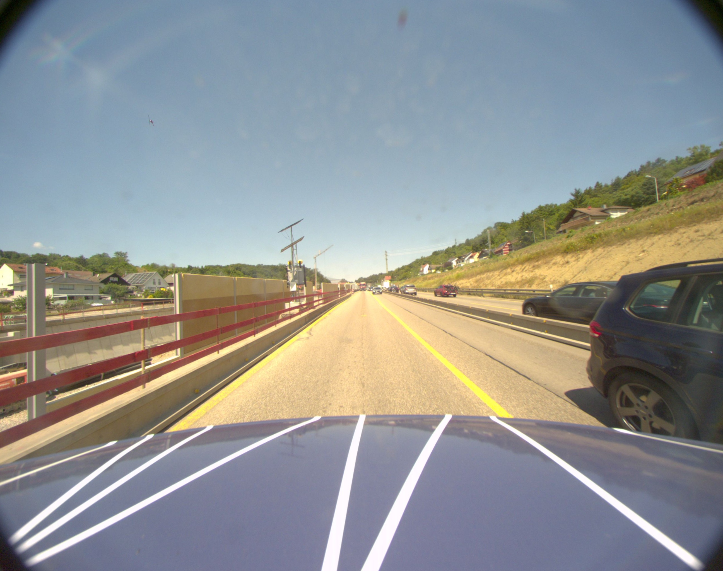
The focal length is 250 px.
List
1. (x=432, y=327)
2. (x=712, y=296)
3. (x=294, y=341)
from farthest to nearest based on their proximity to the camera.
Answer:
(x=432, y=327) > (x=294, y=341) > (x=712, y=296)

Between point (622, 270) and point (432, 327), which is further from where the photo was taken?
point (622, 270)

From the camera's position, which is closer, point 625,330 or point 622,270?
point 625,330

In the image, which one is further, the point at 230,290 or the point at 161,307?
the point at 161,307

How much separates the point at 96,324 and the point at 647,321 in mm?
41574

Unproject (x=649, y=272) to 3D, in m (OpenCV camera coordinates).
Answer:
(18.66, -1.00, 16.54)

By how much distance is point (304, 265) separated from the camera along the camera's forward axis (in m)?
18.2

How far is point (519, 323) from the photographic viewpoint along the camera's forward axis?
7.67 meters

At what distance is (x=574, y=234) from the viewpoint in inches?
1829

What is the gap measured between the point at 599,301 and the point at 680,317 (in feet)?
3.00

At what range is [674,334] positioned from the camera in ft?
6.45

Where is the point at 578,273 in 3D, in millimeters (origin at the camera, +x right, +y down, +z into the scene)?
(19076, -1267, 22458)

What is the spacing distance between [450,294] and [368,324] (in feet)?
64.6

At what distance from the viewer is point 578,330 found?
9.48 feet

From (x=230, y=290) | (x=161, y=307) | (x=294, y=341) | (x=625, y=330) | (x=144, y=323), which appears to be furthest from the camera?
(x=161, y=307)

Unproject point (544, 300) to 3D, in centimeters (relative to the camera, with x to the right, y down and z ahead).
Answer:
(256, 16, 358)

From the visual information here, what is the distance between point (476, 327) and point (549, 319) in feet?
20.6

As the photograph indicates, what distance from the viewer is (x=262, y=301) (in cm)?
2089

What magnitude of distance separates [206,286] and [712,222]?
31955mm

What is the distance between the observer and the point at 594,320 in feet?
9.76

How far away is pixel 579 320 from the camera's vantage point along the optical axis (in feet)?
9.80

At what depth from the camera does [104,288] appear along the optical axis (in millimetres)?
74705

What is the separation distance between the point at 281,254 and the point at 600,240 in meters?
29.8
